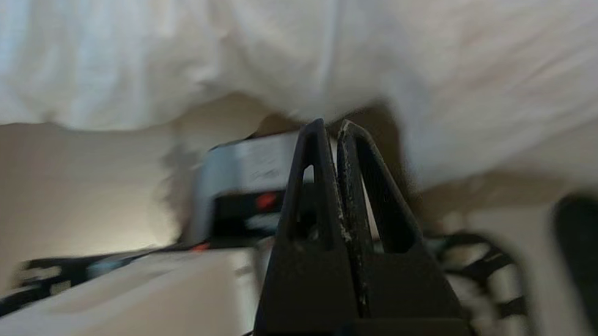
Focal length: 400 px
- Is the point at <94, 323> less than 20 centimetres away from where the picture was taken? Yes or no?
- No.
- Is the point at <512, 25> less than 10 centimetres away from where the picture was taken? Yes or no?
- No.
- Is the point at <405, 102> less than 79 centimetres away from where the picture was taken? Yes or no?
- Yes.
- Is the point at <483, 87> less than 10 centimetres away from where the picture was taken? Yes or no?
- No.
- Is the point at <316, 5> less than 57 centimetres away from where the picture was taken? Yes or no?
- Yes.
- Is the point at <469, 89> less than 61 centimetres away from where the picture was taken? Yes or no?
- Yes.
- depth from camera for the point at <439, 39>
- 29.1 centimetres.
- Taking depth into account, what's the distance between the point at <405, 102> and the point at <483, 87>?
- 6.5 centimetres.
